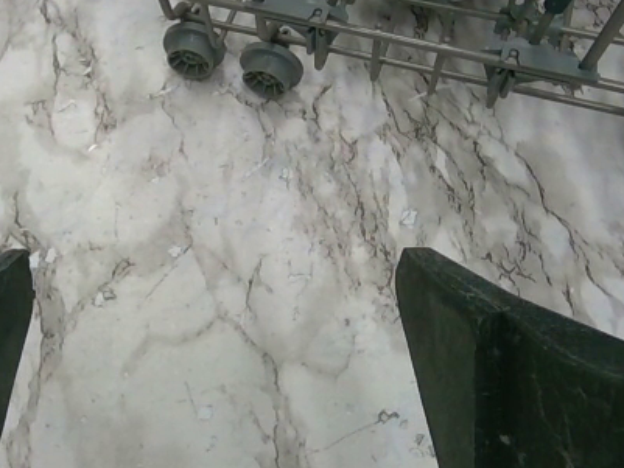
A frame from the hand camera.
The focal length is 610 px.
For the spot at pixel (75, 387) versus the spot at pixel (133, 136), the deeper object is the spot at pixel (133, 136).
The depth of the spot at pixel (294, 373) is 29.9 cm.
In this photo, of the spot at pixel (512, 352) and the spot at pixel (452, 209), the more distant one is the spot at pixel (452, 209).
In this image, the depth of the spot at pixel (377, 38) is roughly 27.6 cm.
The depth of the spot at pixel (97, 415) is 29.0 cm.
